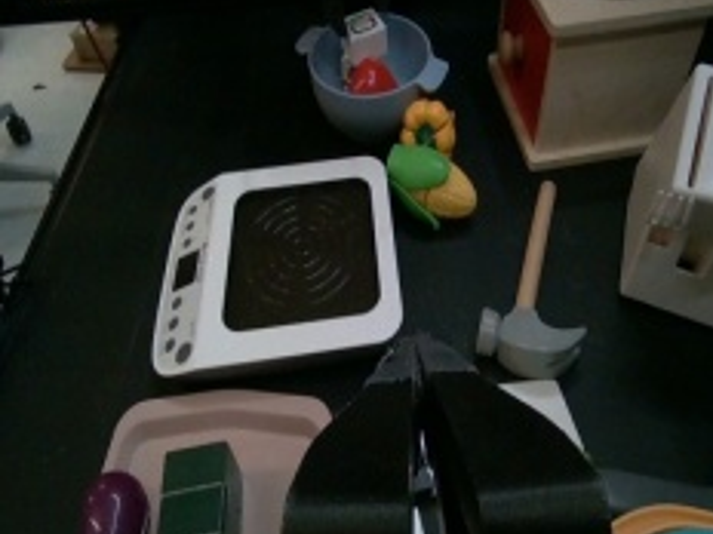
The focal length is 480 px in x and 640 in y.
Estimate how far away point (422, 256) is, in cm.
39.9
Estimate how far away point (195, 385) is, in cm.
34.9
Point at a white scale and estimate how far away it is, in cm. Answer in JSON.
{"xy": [287, 259], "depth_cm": 36.9}
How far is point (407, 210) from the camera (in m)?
0.423
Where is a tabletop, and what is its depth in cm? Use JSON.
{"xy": [185, 130], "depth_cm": 50.3}
